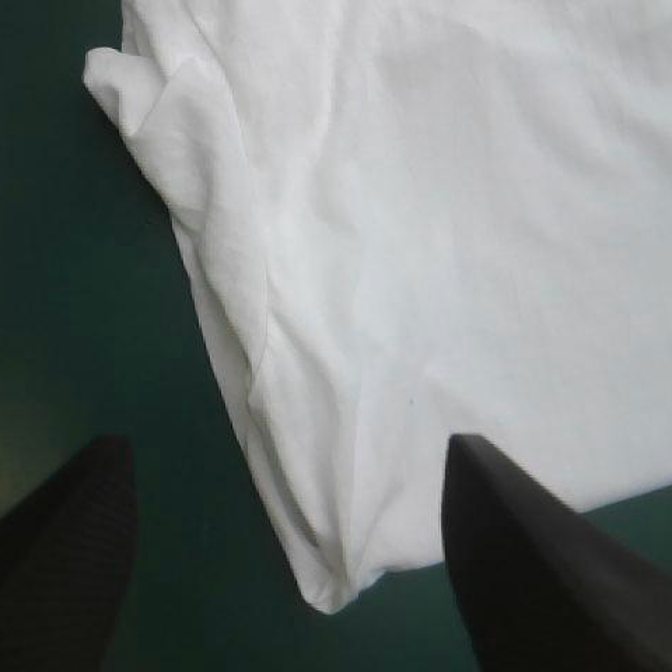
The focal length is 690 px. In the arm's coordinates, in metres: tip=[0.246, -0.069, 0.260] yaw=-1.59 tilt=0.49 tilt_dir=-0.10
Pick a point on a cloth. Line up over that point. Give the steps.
Cloth: at (457, 213)
Going straight down, the gripper lands at: (277, 429)
Gap right in the picture ≈ 0.085 m
Gap up in the picture ≈ 0.094 m
Picture right, in the arm's axes = (cos(yaw), sin(yaw)) = (cos(-1.59), sin(-1.59)) = (-0.019, -1.000)
Picture up, in the arm's axes = (-sin(yaw), cos(yaw)) = (1.000, -0.019)
Move = gap right × picture right + gap up × picture up = 0.085 × (-0.019, -1.000) + 0.094 × (1.000, -0.019) = (0.092, -0.087) m
Goal = tip + move = (0.246, -0.069) + (0.092, -0.087) = (0.338, -0.156) m
Length of the move = √(0.092² + (-0.087)²) = 0.127 m
Lined up before the move (within 0.02 m)? 0.127 ≥ 0.02, so no
